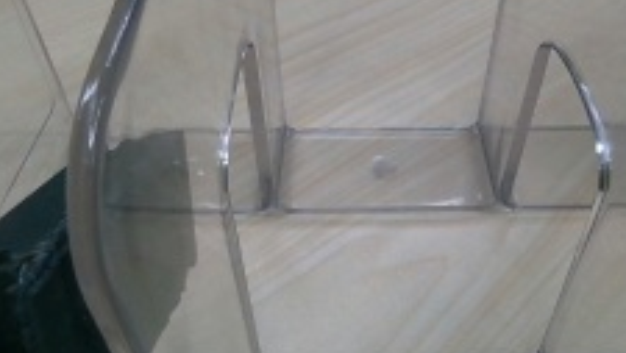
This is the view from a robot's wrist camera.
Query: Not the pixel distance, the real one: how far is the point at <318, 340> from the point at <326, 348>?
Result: Around 0.4 centimetres
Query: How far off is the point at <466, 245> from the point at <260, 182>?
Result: Around 7.4 centimetres
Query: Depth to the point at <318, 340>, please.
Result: Around 18.5 centimetres
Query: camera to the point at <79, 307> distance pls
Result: Around 7.0 centimetres
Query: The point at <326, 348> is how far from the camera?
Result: Around 18.3 centimetres
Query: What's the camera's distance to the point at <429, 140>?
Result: Around 23.7 centimetres
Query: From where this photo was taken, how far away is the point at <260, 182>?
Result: Around 21.5 centimetres
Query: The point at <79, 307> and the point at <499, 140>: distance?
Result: Around 17.7 centimetres
